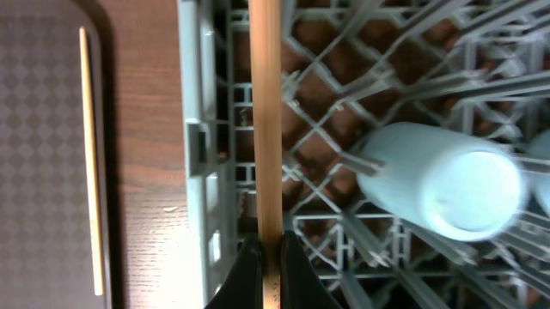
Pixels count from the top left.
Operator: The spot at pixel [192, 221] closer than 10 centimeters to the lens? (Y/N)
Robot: N
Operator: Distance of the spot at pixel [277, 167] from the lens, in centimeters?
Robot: 8.4 centimeters
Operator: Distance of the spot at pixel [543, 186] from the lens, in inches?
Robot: 7.6 inches
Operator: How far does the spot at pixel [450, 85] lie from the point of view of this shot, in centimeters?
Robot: 18.9 centimeters
